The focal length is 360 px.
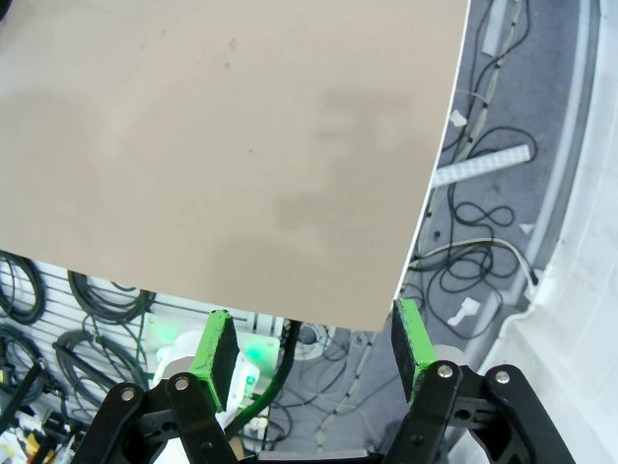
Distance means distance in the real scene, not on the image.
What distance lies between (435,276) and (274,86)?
3.553 ft

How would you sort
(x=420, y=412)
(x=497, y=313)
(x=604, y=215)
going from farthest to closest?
(x=497, y=313), (x=604, y=215), (x=420, y=412)

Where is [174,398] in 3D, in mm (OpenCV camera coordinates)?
(-39, 48, 91)

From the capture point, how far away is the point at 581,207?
1.106m

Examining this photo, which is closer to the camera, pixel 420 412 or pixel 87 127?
pixel 420 412

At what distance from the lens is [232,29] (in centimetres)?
30.8

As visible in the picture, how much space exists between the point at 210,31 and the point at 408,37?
0.198 meters

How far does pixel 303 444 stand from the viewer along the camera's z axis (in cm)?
153.1

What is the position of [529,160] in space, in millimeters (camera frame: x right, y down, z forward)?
(796, -261, 1101)

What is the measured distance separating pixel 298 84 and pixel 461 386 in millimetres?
308

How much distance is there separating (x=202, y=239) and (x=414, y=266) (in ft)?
3.231

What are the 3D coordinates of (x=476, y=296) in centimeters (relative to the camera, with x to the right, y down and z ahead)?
(65.4, 24.9, 127.4)

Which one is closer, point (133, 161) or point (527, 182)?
point (133, 161)

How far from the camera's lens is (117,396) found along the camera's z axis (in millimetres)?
88

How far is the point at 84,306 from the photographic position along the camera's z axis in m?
0.552

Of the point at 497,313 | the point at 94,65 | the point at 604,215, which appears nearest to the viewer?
the point at 94,65

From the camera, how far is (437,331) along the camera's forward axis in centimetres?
132.0

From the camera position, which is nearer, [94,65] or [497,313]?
[94,65]

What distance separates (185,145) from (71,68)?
0.575 feet

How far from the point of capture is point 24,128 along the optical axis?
32.9 centimetres

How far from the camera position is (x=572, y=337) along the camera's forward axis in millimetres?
1027

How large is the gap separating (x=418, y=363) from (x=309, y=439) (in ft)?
5.605

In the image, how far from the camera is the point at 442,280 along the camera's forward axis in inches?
49.10
